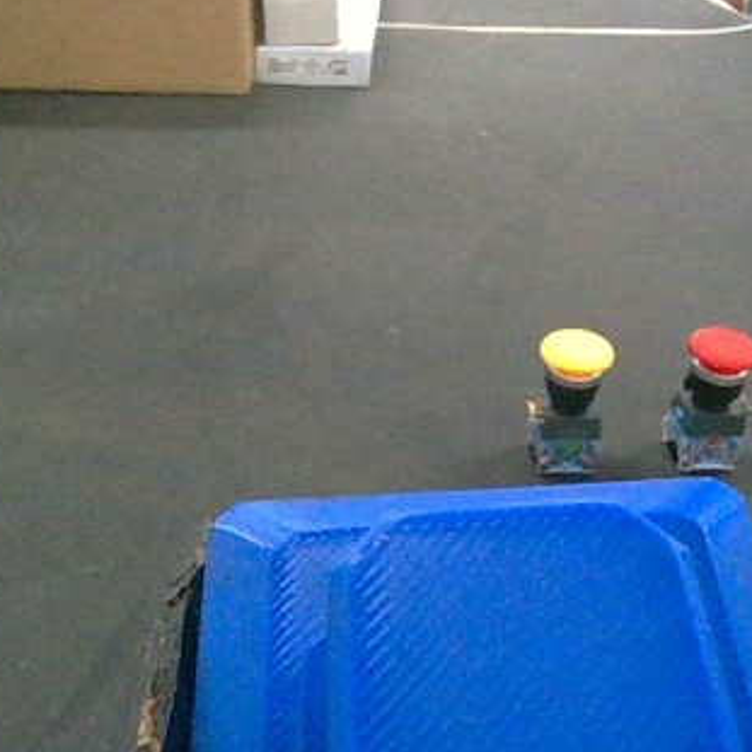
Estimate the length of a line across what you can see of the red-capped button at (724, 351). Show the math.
True size ≈ 3.4 cm
Opposite edges: (701, 329), (746, 373)
Apparent size = √((746 − 701)² + (373 − 329)²) = 63 px
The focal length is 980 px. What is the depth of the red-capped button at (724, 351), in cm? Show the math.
Depth = focal length × true size / apparent size = 980 × 3.4 / 63 = 52.9 cm
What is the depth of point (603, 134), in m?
1.074
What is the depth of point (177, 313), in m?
0.712
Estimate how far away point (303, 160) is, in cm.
98.4
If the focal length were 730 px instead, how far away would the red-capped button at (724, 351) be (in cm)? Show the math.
Depth = focal length × true size / apparent size = 730 × 3.4 / 63 = 39.4 cm
